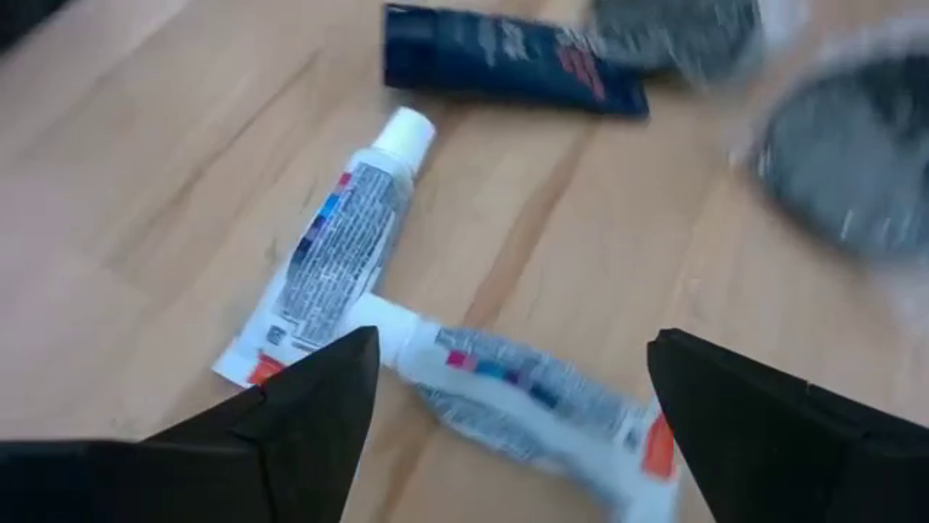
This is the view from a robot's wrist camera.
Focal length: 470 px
Question: Would the white cap at pixel (404, 140) be to the left of the fingers in this picture? Write 1 for yes and 0 for no.
Answer: 1

Question: As the frame is displayed, does the white tube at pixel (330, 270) sit down or up from the white cap at pixel (404, 140)?
Answer: down

Question: The gripper should back off from the white tube; which way should it move sideways?
Answer: right

